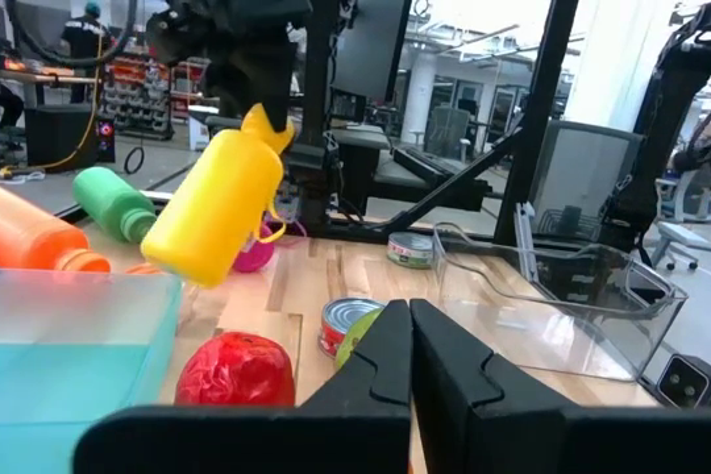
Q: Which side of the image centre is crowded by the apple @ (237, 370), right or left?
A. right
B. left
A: B
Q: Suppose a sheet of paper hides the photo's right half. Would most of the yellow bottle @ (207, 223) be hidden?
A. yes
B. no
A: B
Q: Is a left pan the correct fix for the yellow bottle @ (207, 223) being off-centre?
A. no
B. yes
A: B
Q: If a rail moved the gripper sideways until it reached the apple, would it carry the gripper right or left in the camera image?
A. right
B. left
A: B
